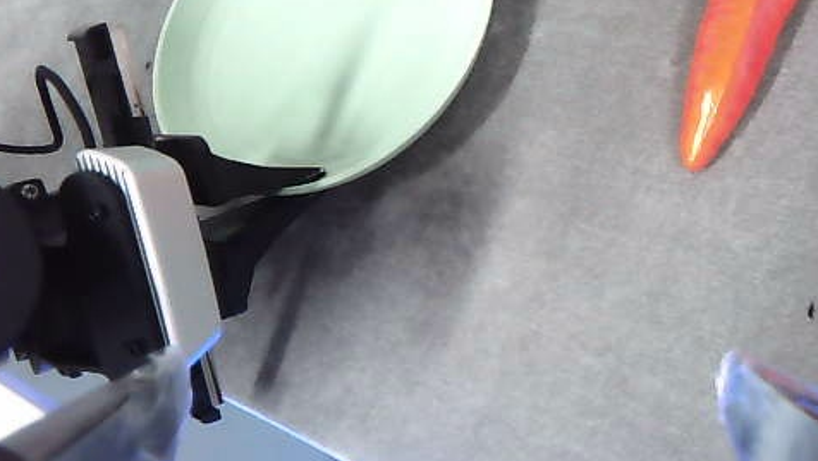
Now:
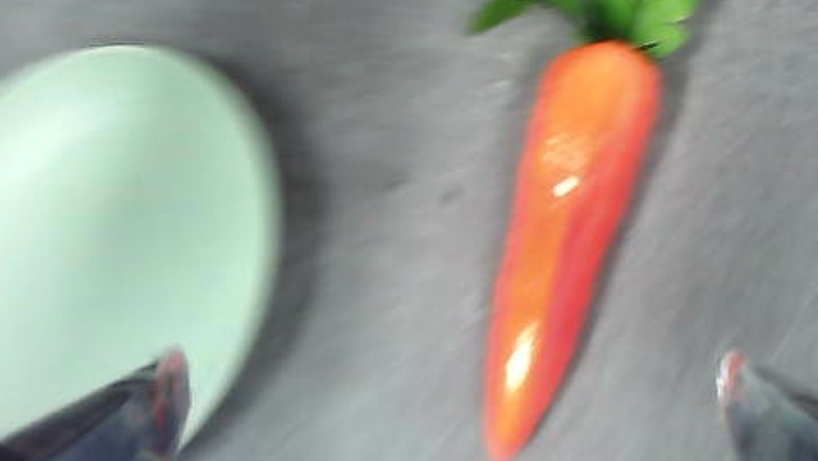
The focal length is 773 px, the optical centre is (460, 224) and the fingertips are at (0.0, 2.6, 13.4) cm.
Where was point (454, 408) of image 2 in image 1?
[649, 140]
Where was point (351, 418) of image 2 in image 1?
[562, 149]
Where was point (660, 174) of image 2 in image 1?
out of view
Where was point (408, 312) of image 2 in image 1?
[610, 71]
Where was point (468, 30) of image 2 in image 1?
out of view
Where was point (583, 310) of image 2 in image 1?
[768, 60]
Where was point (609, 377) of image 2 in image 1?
[787, 113]
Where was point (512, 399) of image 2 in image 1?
[708, 119]
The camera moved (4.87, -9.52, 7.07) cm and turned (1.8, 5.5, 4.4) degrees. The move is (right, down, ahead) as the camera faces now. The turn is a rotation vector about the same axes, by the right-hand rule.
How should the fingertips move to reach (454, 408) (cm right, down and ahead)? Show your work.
Match in image 1: (649, 140)
Lens distortion: small
Without the rotation = (649, 140) rotated by (-1.8, -5.5, -4.4) degrees = (566, 155)
Parallax in y = 155 - 408 = -253 px
Pixels from centre = 155 - 224 = -69 px
Depth = (focal length · move down - pixels from centre · move ahead) / parallax = (773 · (-9.52) - (-69) · 7.07) / (-253) = (-7358.96 - (-487.83)) / (-253) = -6871.13 / (-253) = 27.2 cm
Right of the camera = (x - centre x) · depth / focal length = (454 - 460) · 27.2 / 773 = -0.2 cm
Down from the camera = (y - centre y) · depth / focal length = (408 - 224) · 27.2 / 773 = 6.5 cm
Offset = (right, down, depth) - fingertips = (-0.2, 6.5, 27.2) - (0.0, 2.6, 13.4) = (-0.2, 3.9, 13.8) cm
Between the fingers? no
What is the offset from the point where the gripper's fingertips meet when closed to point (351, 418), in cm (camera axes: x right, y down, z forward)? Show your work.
Match in image 1: (562, 149)
Lens distortion: small
Without the rotation = (562, 149) rotated by (-1.8, -5.5, -4.4) degrees = (482, 169)
Parallax in y = 169 - 418 = -249 px
Pixels from centre = 169 - 224 = -55 px
Depth = (focal length · move down - pixels from centre · move ahead) / parallax = (773 · (-9.52) - (-55) · 7.07) / (-249) = (-7358.96 - (-388.85)) / (-249) = -6970.11 / (-249) = 28.0 cm
Right of the camera = (x - centre x) · depth / focal length = (351 - 460) · 28.0 / 773 = -3.9 cm
Down from the camera = (y - centre y) · depth / focal length = (418 - 224) · 28.0 / 773 = 7.0 cm
Offset = (right, down, depth) - fingertips = (-3.9, 7.0, 28.0) - (0.0, 2.6, 13.4) = (-3.9, 4.4, 14.6) cm
Between the fingers? no
